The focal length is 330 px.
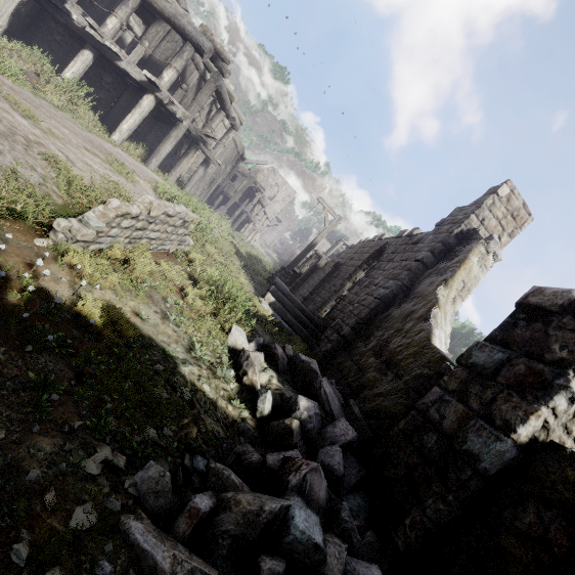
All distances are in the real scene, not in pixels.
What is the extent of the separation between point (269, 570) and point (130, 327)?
2.53 metres

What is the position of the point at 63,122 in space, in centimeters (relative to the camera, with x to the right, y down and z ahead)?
(-498, -366, 759)

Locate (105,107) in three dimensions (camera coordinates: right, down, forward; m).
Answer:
(-7.32, -7.19, 13.73)

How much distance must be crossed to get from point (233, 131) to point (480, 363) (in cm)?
1818

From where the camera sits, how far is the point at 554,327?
11.8 feet

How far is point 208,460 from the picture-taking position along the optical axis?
2965mm

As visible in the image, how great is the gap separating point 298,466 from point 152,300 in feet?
9.70

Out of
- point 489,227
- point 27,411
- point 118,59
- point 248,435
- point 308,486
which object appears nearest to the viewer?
point 27,411

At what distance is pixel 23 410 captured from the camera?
2.10 m

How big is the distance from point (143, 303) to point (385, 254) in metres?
10.3

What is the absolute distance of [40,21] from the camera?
13.6 meters

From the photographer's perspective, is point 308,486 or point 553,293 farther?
point 553,293

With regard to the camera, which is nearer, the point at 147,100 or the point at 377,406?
the point at 377,406

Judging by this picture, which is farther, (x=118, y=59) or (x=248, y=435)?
(x=118, y=59)

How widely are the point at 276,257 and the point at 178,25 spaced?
2416 inches

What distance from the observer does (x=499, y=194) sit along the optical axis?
8.42m

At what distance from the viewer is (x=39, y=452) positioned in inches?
78.1

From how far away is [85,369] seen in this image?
8.88ft

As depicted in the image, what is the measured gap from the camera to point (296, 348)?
820cm

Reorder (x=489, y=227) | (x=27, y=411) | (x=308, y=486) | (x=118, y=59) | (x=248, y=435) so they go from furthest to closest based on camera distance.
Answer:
(x=118, y=59) → (x=489, y=227) → (x=248, y=435) → (x=308, y=486) → (x=27, y=411)

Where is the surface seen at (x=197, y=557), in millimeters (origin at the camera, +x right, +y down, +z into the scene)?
(-553, 1671, 1953)

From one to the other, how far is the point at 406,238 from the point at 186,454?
11.1 m

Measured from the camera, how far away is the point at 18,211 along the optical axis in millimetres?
3584
